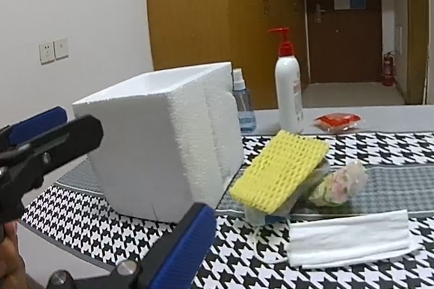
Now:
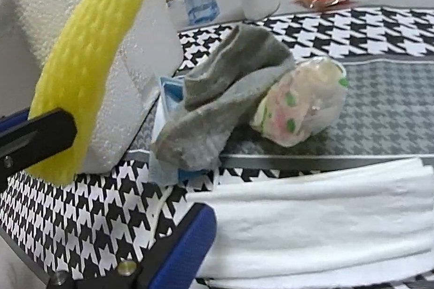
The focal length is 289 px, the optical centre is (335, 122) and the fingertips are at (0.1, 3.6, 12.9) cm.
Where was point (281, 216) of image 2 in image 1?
[341, 232]
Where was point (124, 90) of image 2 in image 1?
[216, 175]
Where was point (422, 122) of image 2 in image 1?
[402, 198]
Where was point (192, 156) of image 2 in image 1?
[279, 210]
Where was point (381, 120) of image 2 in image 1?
[380, 198]
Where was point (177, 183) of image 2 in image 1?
[264, 226]
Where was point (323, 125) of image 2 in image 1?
[352, 198]
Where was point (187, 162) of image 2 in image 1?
[280, 212]
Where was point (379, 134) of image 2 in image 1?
[379, 204]
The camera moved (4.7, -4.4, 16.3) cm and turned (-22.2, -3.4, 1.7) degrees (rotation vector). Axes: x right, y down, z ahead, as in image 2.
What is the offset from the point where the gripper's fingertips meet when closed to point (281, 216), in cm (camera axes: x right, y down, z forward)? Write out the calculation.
Match in image 1: (341, 232)
Lens distortion: small
Without the rotation = (341, 232) rotated by (22.2, 3.4, -1.7) degrees = (359, 115)
Parallax in y = 115 - 216 = -101 px
Pixels from centre = 115 - 122 = -7 px
Depth = (focal length * move down - pixels from centre * move ahead) / parallax = (289 * (-4.4) - (-7) * 16.3) / (-101) = (-1271.6 - (-114.1)) / (-101) = -1157.5 / (-101) = 11.5 cm
Right of the camera ≈ -2.3 cm
Down from the camera ≈ 3.9 cm
Offset = (right, down, depth) - fingertips = (-2.3, 3.9, 11.5) - (0.1, 3.6, 12.9) = (-2.4, 0.3, -1.4) cm
Would closing now pinch that exact spot? maybe
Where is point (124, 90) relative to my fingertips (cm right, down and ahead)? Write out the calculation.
Match in image 1: (216, 175)
Lens distortion: too large to triangulate
Depth ≈ 19.0 cm
Right of the camera ≈ -17.3 cm
Down from the camera ≈ -2.6 cm
Offset = (right, down, depth) - fingertips = (-17.3, -2.6, 19.0) - (0.1, 3.6, 12.9) = (-17.4, -6.2, 6.1) cm
Would closing now pinch that exact spot? no
